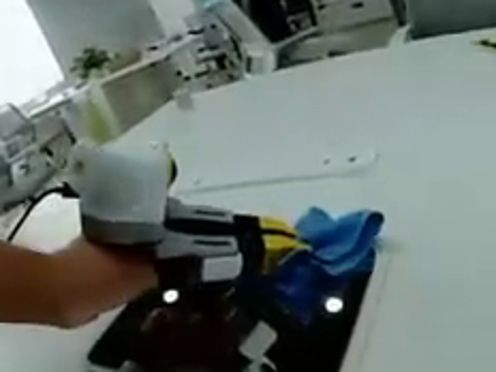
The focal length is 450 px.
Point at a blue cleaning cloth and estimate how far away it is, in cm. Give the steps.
Pixel: (341, 253)
Edge pixels: (280, 298), (369, 209)
Size in pixels = √((369 − 280)² + (298 − 209)²) = 126 px
True size ≈ 10.0 cm
Depth = focal length × true size ÷ size in pixels = 450 × 10.0 ÷ 126 = 35.7 cm
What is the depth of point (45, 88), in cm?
511.0
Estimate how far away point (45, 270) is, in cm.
31.1
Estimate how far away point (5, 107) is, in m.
3.972
